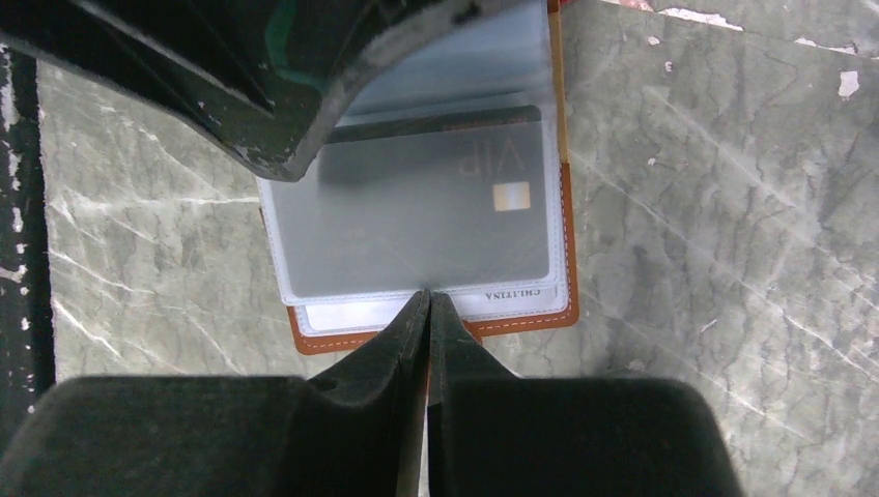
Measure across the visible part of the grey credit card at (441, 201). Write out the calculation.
True size ≈ 8.4 cm
Opposite edges: (279, 219), (544, 191)
Size in pixels = √((544 - 279)² + (219 - 191)²) = 266 px
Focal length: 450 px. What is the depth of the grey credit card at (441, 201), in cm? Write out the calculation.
Distance from the camera = focal length · true size / size in pixels = 450 · 8.4 / 266 = 14.2 cm
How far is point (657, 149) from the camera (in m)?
0.14
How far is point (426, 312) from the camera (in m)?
0.12
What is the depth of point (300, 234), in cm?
14.5
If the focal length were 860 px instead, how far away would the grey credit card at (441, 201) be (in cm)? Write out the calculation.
Distance from the camera = focal length · true size / size in pixels = 860 · 8.4 / 266 = 27.2 cm
